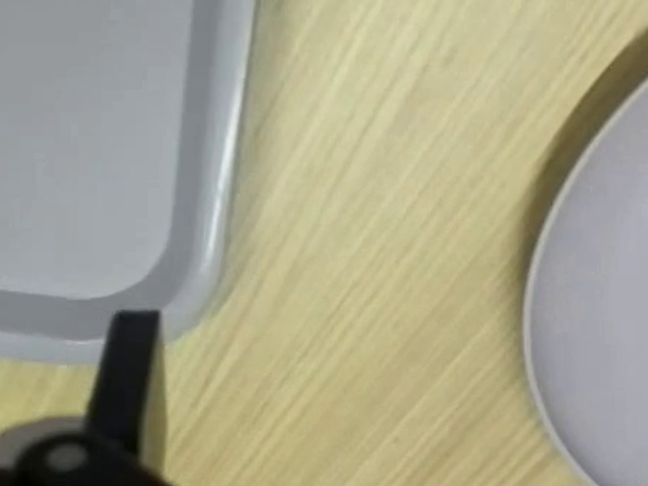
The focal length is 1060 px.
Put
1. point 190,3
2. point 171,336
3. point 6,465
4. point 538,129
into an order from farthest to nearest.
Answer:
point 171,336
point 538,129
point 190,3
point 6,465

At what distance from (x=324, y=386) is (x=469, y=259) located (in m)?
0.08

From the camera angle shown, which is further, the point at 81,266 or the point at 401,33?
the point at 81,266

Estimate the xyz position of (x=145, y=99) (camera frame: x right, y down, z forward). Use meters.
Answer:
(-0.059, -0.047, 0.342)

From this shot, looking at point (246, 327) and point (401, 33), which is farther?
point (246, 327)

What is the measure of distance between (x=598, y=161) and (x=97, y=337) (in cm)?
18.3

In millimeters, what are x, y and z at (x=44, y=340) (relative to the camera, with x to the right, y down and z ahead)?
(-102, 36, 378)

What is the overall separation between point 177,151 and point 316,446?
0.14 meters

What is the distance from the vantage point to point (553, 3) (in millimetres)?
329

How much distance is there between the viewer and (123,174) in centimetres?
35.6

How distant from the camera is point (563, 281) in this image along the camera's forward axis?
1.221ft

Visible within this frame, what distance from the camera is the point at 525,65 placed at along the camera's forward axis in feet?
1.12

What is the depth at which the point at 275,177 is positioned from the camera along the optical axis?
1.185ft

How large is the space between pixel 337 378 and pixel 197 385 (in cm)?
5.5

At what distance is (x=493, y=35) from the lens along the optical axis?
0.34 metres

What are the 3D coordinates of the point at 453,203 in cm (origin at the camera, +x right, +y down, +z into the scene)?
(4.4, -1.4, 36.8)

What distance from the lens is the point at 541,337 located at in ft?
1.25

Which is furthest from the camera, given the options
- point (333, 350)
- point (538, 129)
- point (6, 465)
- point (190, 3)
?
point (333, 350)

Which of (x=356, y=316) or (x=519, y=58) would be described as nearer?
(x=519, y=58)

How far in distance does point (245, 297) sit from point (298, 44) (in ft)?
0.33

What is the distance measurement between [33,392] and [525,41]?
230 millimetres

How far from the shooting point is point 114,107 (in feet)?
1.12

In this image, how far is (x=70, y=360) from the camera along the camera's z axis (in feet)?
1.26
